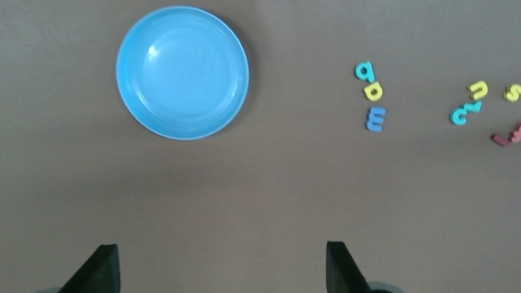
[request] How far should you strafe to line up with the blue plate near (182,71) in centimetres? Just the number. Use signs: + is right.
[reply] -8.8
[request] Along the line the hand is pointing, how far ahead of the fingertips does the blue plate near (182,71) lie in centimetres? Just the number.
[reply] 38.3
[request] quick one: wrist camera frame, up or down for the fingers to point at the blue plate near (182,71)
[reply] up
